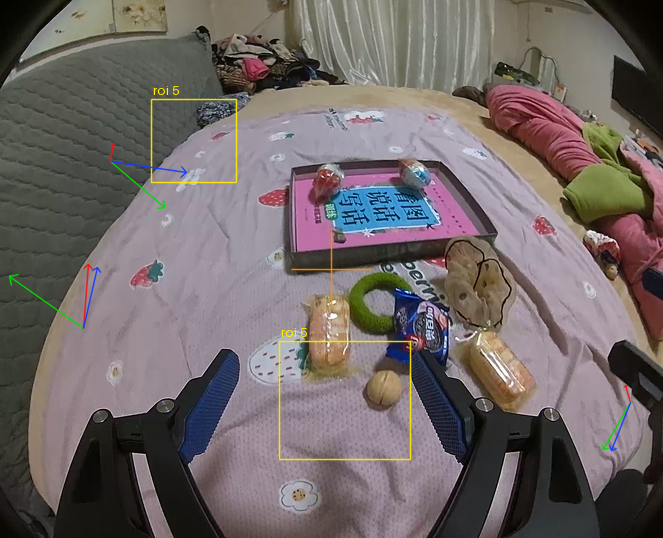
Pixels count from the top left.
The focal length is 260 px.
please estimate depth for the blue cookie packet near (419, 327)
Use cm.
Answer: 23.1 cm.
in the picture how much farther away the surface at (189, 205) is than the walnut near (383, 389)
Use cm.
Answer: 22.5 cm.
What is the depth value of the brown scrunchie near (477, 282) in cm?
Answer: 26.3 cm.
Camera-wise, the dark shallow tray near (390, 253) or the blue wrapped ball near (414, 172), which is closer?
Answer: The dark shallow tray.
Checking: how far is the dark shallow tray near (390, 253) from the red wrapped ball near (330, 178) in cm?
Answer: 16.2 cm.
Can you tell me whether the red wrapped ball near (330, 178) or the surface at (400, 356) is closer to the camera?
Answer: The surface at (400, 356).
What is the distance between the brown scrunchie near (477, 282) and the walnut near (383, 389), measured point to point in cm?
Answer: 16.6 cm.
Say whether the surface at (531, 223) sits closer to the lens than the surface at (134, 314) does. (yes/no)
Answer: No.
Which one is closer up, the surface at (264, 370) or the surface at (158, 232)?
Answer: The surface at (264, 370).
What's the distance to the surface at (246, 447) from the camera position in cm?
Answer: 19.0 cm.
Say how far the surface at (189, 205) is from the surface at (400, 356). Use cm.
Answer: 45.6 cm.
